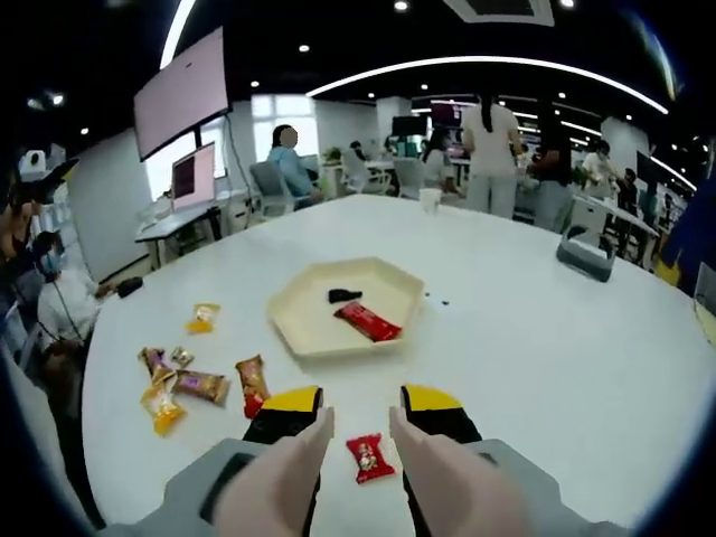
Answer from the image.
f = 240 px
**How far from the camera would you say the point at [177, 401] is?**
Roughly 7.5in from the viewpoint.

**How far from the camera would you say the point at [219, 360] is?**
Roughly 10.0in from the viewpoint.

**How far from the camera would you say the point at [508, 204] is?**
Roughly 56.6in from the viewpoint.

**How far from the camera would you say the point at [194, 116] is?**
Roughly 19.7in from the viewpoint.

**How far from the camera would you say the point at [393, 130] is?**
Roughly 132.8in from the viewpoint.

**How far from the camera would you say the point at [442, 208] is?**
Roughly 32.0in from the viewpoint.

